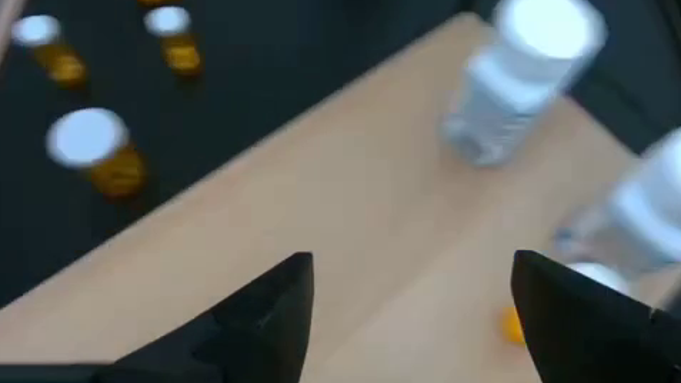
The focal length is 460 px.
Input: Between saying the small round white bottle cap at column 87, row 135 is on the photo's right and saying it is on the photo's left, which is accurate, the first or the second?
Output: the second
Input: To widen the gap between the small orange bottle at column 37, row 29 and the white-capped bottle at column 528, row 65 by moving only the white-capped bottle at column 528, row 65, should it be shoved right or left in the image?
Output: right
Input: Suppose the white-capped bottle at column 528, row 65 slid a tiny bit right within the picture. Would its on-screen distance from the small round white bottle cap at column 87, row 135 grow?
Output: yes
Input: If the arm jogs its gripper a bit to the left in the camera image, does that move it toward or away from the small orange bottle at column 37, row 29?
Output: toward
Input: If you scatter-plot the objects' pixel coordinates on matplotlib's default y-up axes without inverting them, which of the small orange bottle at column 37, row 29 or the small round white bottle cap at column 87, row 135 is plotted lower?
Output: the small orange bottle
